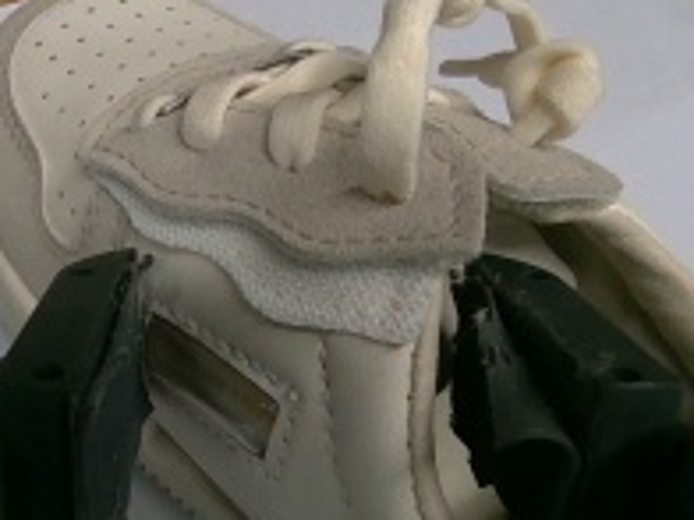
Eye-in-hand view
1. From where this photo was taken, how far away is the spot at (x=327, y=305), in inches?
Roughly 3.4 inches from the viewpoint.
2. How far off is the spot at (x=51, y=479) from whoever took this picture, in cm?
6.8 centimeters.
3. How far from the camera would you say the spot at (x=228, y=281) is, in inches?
About 3.6 inches from the camera.
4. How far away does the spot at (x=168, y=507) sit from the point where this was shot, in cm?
It's roughly 12.5 centimeters from the lens.
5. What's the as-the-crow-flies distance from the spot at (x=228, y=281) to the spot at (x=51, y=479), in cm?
It's about 3.2 centimeters.
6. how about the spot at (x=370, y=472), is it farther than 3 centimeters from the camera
Yep
